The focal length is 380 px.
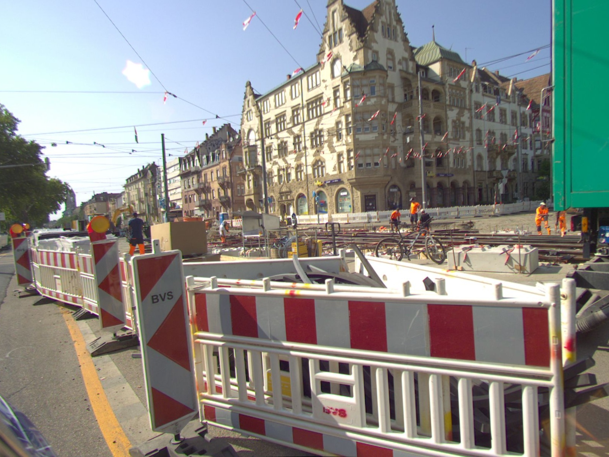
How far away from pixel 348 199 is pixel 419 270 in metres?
36.1

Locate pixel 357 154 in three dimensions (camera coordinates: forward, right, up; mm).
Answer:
(39901, 5635, 7563)

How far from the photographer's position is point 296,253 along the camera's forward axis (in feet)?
33.5

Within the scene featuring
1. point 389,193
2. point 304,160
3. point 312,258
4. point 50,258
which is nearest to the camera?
point 50,258

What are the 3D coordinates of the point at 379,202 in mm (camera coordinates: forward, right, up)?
(40491, 8047, 2673)

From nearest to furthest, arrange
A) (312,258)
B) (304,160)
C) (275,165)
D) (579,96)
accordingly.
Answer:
(579,96) → (312,258) → (304,160) → (275,165)

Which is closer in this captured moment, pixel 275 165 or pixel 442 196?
pixel 442 196

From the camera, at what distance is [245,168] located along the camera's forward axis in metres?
60.0

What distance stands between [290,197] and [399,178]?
15.9 m

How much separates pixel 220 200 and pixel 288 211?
23.7 metres

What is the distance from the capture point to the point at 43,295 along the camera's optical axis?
8.47 m

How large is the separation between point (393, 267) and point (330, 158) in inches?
1466

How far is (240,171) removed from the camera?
200 ft

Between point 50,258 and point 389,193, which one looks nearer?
point 50,258

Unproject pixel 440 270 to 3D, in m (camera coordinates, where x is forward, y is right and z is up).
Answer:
(7.58, 2.74, -0.82)

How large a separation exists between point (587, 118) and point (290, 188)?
4925cm

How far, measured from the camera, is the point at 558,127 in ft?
10.1

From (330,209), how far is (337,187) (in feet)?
9.37

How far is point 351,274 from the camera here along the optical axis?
7804 millimetres

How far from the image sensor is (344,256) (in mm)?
10970

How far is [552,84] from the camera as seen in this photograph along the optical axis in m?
3.03

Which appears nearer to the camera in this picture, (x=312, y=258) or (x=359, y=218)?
(x=312, y=258)

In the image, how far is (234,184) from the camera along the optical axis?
68.1 m
